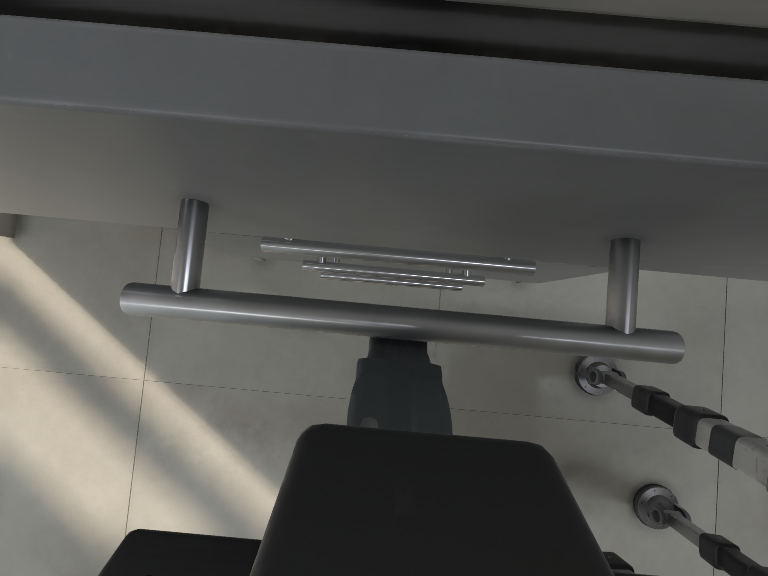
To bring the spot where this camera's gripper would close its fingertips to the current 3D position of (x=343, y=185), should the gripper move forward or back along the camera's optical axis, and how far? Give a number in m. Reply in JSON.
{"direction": "back", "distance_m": 0.057}

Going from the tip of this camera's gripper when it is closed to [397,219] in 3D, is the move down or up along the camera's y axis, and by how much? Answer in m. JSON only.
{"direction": "up", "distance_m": 0.045}

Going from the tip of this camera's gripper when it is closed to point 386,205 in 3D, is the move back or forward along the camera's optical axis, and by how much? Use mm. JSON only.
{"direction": "back", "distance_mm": 40}

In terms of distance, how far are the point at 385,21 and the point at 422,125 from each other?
14.7cm

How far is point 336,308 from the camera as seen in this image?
0.139m

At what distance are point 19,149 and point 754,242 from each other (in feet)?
0.735

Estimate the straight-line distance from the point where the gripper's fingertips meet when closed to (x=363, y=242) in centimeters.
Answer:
6.1

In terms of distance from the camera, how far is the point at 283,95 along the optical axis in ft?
0.250

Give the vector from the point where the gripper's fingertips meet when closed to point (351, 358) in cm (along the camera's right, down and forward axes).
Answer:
(-8.3, 14.7, 76.7)

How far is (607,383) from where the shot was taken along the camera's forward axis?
0.847 meters

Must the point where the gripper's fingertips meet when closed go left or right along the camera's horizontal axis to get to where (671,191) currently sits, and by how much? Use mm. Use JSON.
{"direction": "right", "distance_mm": 62}

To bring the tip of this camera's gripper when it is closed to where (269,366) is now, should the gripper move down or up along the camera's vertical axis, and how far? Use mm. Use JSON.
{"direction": "down", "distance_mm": 166}

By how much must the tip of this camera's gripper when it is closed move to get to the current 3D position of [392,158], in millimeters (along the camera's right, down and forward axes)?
(-4, -49, -80)

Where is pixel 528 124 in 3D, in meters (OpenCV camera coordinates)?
(0.028, -0.031, 0.076)

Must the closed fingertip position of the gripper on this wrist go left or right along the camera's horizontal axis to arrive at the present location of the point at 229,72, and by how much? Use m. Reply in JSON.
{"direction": "left", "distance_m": 0.036}

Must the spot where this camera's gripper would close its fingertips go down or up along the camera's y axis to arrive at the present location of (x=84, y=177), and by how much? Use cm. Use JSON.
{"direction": "up", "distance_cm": 5.6}

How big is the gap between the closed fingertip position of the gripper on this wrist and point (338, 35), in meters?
0.144

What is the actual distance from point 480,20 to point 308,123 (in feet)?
0.521

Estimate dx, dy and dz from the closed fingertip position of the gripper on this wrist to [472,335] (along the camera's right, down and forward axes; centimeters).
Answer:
(2.5, -0.3, -2.9)

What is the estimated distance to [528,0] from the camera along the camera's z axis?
0.231 ft
